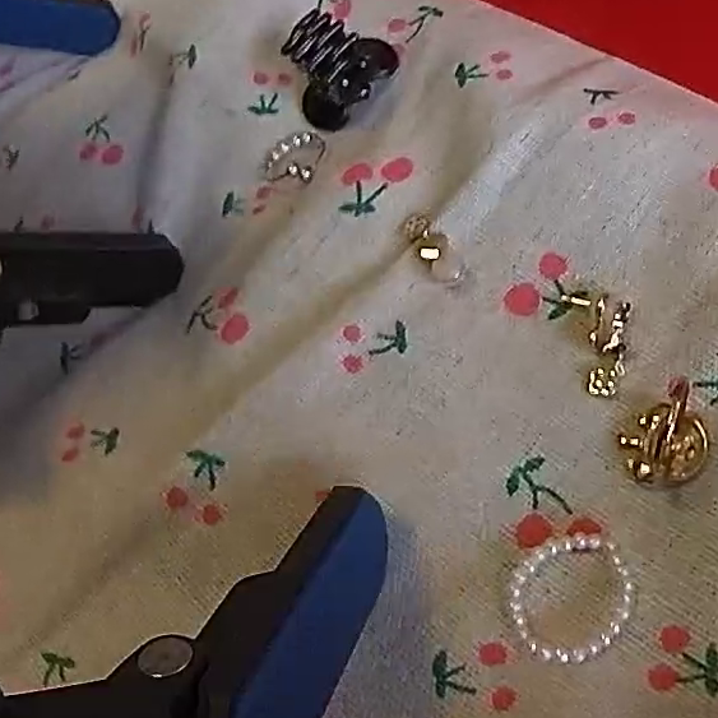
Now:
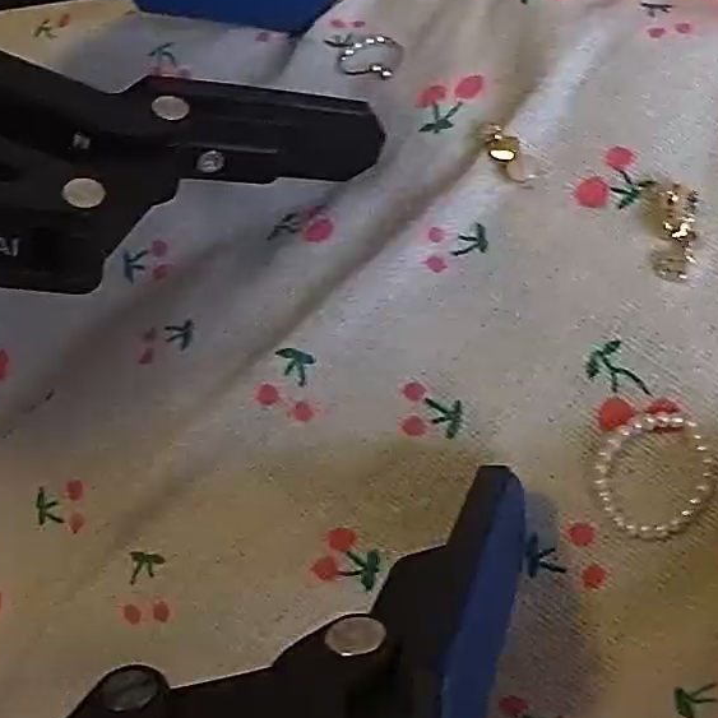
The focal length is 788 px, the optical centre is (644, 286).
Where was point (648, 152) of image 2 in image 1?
[583, 257]
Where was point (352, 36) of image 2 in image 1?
[276, 99]
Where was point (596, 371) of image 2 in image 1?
[516, 488]
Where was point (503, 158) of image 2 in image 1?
[428, 257]
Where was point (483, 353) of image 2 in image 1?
[401, 468]
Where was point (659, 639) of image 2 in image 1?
out of view
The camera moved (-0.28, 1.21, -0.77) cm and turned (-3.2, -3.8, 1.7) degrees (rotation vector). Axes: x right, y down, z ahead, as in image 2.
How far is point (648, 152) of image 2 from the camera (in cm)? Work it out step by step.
Same point in image 1: (583, 257)
Lens distortion: small
Corrected for the turn = (583, 257) rotated by (3.2, 3.8, -1.7) degrees = (634, 214)
Parallax in y = 214 - 152 = 62 px
Pixels from centre = 214 - 286 = -72 px
Depth = (focal length * move down - pixels from centre * move ahead) / parallax = (788 * 1.21 - (-72) * (-0.77)) / 62 = (953.48 - 55.44) / 62 = 898.04 / 62 = 14.5 cm
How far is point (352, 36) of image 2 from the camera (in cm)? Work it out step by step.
Same point in image 1: (276, 99)
Lens distortion: too large to triangulate
Depth by eye ~ 17.5 cm
